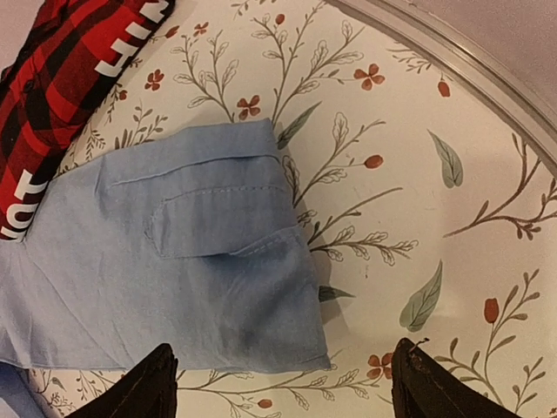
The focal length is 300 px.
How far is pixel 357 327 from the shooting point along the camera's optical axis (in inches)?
4.67

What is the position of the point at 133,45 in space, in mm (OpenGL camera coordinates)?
(-100, 110, -164)

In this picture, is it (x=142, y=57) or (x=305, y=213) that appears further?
(x=142, y=57)

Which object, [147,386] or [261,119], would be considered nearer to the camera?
[147,386]

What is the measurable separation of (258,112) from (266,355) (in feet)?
0.369

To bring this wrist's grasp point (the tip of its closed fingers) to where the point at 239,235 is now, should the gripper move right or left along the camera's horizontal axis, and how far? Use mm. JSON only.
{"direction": "left", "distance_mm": 18}

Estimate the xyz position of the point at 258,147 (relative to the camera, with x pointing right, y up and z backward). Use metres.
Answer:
(-0.009, 0.026, -0.127)

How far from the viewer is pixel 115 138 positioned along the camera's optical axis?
0.589 ft

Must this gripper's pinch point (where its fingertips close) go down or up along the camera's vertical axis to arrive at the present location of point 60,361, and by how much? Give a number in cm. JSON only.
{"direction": "down", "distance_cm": 8.5}

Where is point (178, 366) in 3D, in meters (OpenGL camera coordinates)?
(-0.056, -0.088, -0.142)

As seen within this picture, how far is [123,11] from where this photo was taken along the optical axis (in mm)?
147

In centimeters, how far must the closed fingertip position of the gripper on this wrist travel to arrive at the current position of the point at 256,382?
5.3

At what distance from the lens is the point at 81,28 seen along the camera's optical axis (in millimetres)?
159

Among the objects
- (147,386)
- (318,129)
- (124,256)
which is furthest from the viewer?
(124,256)

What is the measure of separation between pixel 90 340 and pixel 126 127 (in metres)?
0.156

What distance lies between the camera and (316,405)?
120 mm

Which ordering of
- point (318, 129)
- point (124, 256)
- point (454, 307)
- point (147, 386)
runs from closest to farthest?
point (147, 386) < point (454, 307) < point (318, 129) < point (124, 256)

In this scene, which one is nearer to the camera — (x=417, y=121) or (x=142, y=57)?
(x=417, y=121)

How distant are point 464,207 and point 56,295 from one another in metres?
0.288

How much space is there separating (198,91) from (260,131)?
0.057m

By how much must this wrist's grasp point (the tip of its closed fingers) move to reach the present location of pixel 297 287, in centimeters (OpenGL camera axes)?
(0.5, 2.1, -1.8)

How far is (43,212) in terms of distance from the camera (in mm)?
206

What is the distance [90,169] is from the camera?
17.8 centimetres

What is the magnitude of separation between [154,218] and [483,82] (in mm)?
185

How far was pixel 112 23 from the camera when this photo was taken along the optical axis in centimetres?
14.7

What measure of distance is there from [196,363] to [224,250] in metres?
0.066

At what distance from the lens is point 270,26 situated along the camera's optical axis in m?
0.147
